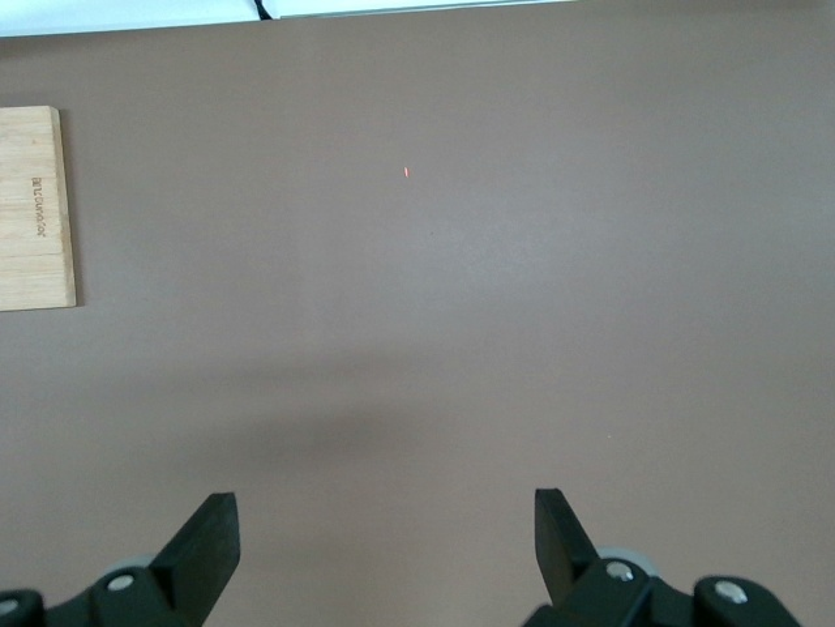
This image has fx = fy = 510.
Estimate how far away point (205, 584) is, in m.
0.127
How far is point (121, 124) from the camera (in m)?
0.614
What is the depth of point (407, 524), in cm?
64.1
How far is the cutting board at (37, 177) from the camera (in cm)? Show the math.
Real size: about 24.0 cm
Endpoints: (37, 106), (37, 307)
Size in pixels = 307 - 106 = 201 px
Depth = focal length * real size / size in pixels = 510 * 24.0 / 201 = 60.9 cm
